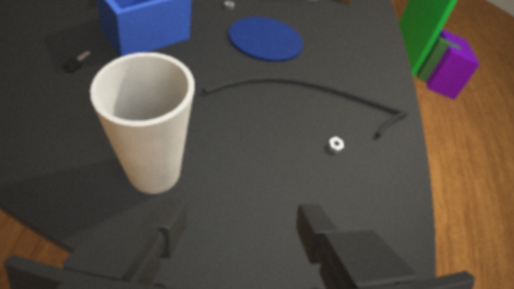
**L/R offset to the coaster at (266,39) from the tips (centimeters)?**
2.9 centimeters right, more or less.

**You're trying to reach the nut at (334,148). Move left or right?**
From what I can see, right.

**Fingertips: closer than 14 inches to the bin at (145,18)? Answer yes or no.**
yes

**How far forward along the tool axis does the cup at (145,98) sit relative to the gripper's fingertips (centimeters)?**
About 9.4 centimeters.

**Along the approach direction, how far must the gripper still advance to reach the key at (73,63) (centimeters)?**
The key at (73,63) is 19.1 centimeters ahead.

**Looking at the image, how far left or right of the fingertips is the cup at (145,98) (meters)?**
Estimate: 0.074 meters left.

